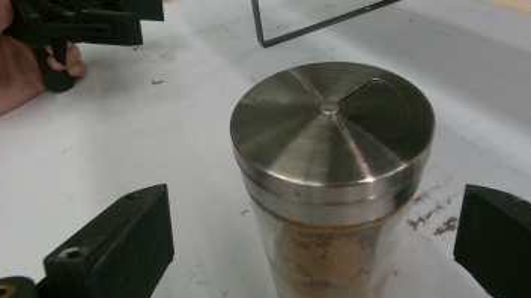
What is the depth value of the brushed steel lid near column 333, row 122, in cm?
Its depth is about 7.7cm.
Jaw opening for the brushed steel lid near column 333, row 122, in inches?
I'd put it at 1.7in.
